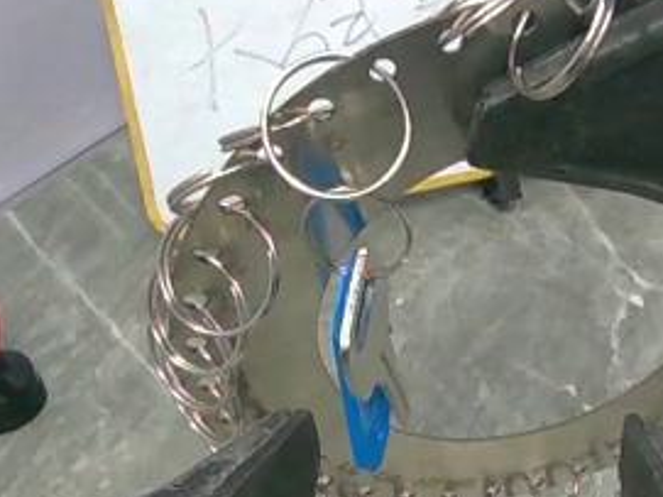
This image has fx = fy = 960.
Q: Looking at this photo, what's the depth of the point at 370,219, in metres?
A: 0.155 metres
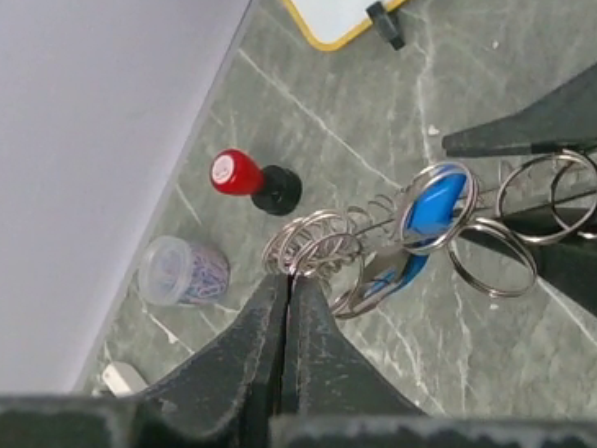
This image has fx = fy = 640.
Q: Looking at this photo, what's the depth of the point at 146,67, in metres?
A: 0.623 metres
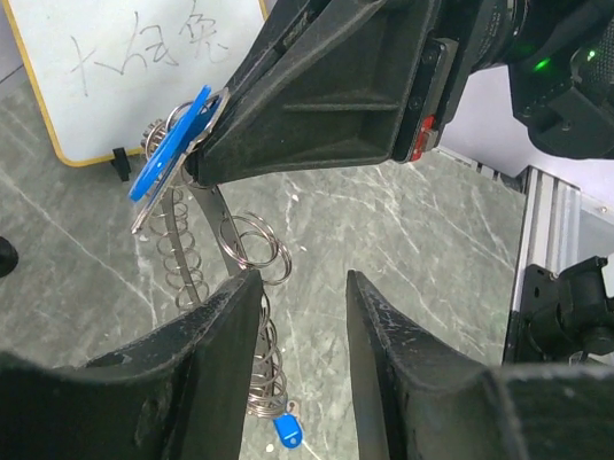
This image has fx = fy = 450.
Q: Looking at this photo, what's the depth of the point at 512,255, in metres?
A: 0.628 metres
